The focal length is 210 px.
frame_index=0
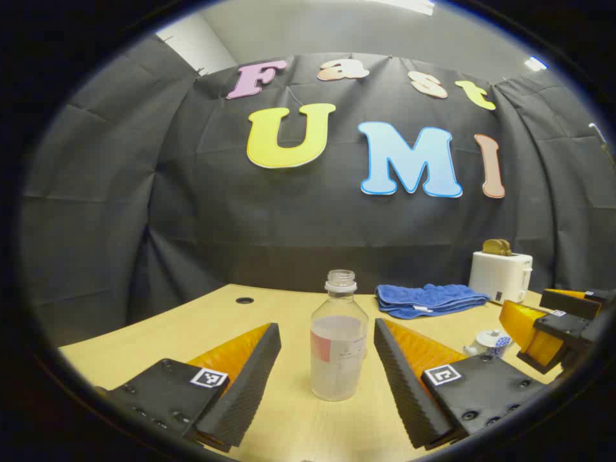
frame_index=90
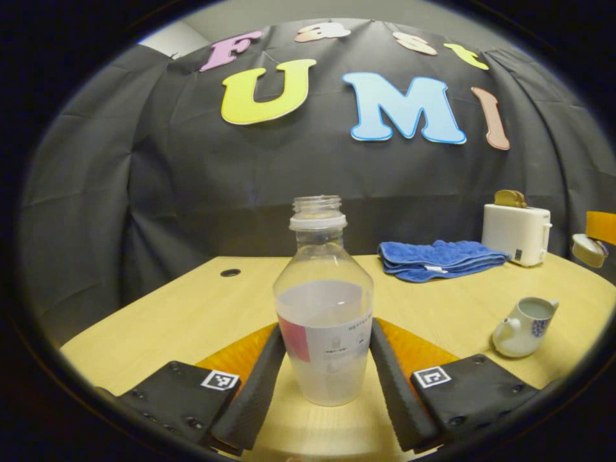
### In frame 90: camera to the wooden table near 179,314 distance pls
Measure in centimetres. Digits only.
30.9

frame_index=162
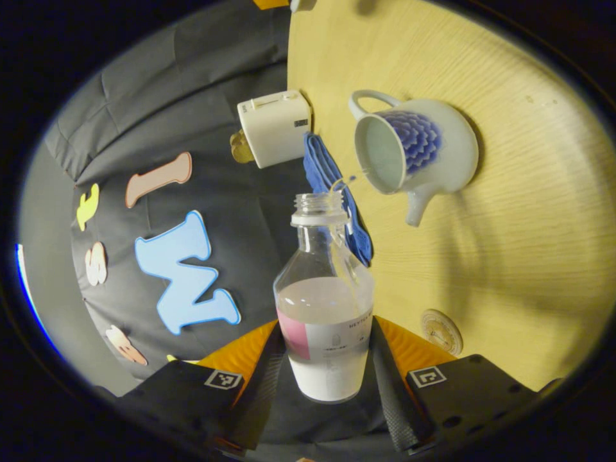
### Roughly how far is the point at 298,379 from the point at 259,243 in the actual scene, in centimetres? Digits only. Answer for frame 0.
52.1

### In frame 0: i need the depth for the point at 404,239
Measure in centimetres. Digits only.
61.2

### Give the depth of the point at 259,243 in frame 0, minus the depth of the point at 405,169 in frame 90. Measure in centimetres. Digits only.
19.0

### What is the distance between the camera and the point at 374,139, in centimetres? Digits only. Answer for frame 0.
61.2

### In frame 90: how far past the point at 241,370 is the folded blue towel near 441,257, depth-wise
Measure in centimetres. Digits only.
35.7

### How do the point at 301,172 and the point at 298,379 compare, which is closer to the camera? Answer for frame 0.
point at 298,379

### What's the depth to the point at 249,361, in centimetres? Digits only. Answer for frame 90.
8.6

